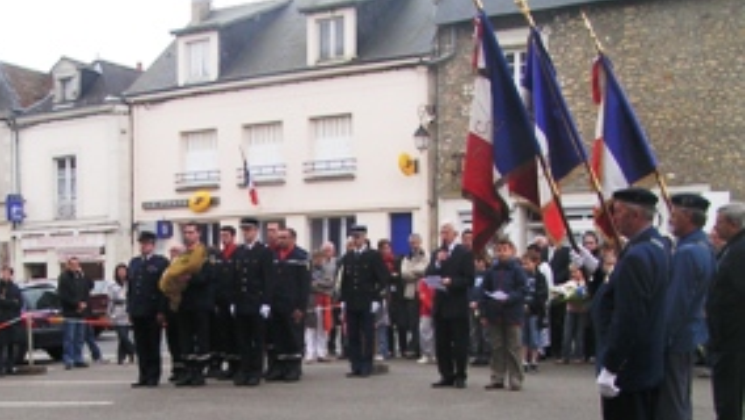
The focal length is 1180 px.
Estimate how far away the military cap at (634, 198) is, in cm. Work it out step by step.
Edges: (613, 192), (658, 201)
Actual size: about 23.5 cm
Size in pixels = sqrt((658 - 613)^2 + (201 - 192)^2) = 46 px
Distance = focal length * actual size / size in pixels = 1180 * 23.5 / 46 = 602.8 cm
